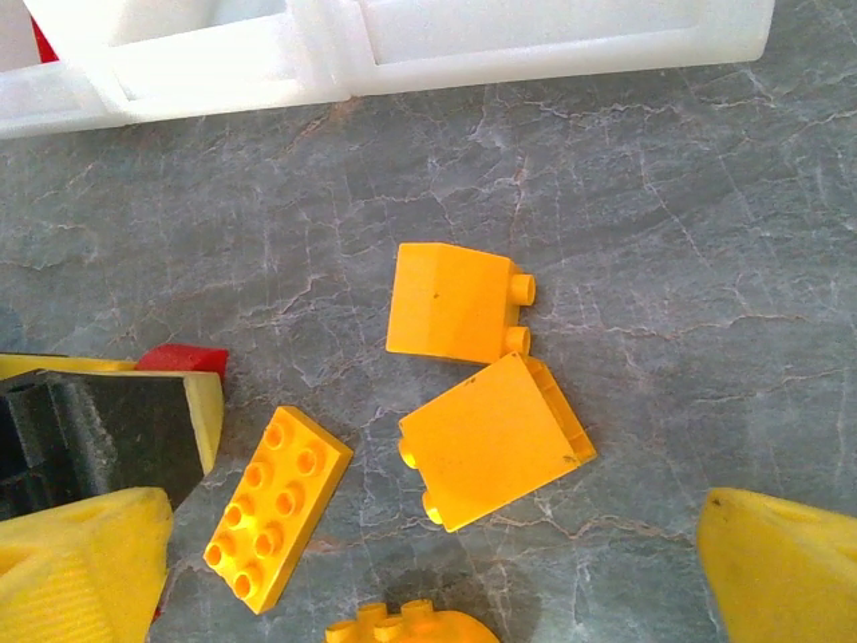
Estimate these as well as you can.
(1) To put a marker next to the yellow lego at pixel <299, 462> on the side nearest the yellow brick at pixel <501, 434>, should it go on the left or right of the yellow lego at pixel <299, 462> in the photo? Return JSON.
Solution: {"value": "right"}
(2) If the yellow brick at pixel <501, 434> is towed to the left on screen, is it being pulled toward the yellow lego at pixel <299, 462>? Return JSON.
Solution: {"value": "yes"}
